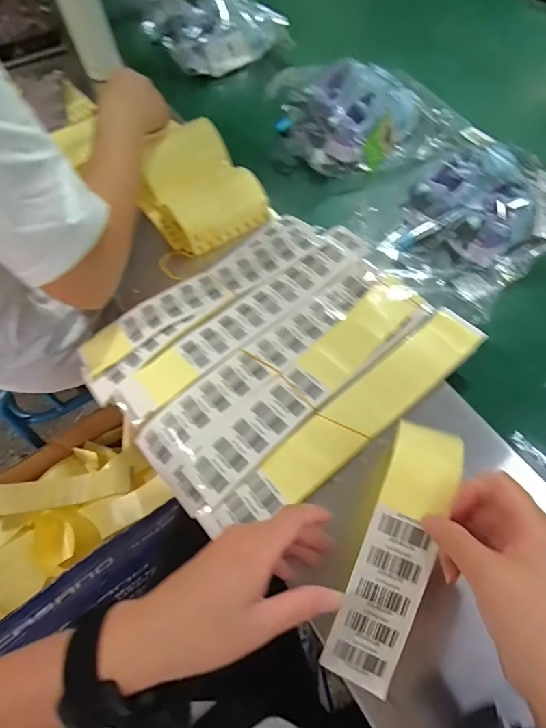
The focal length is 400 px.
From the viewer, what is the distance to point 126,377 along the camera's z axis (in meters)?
0.437

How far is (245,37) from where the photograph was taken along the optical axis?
2.378ft

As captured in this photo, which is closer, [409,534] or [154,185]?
[409,534]

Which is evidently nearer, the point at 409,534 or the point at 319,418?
the point at 409,534

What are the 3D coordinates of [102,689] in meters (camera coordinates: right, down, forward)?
(-0.100, 0.191, 0.237)

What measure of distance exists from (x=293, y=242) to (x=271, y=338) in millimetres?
132

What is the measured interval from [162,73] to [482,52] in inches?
32.72

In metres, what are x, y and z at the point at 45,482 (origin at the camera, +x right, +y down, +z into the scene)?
(-0.407, 0.211, 0.725)

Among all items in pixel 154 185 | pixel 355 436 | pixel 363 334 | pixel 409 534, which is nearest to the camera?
pixel 409 534

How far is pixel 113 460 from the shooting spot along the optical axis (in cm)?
76.0

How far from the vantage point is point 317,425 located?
390 millimetres

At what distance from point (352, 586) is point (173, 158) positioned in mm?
517

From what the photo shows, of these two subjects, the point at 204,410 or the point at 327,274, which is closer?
the point at 204,410

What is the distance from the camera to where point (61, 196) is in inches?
14.32

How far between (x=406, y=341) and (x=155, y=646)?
1.101 feet

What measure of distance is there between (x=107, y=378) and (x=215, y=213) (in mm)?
242

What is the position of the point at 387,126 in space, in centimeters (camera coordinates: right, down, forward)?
(16.6, -34.3, 58.6)

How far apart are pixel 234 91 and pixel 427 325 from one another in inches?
25.06

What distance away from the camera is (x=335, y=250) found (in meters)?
0.482

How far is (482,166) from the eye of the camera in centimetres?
48.9

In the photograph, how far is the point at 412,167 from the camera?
0.605 meters

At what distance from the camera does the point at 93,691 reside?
0.235 metres

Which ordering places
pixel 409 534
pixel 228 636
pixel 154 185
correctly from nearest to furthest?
1. pixel 228 636
2. pixel 409 534
3. pixel 154 185
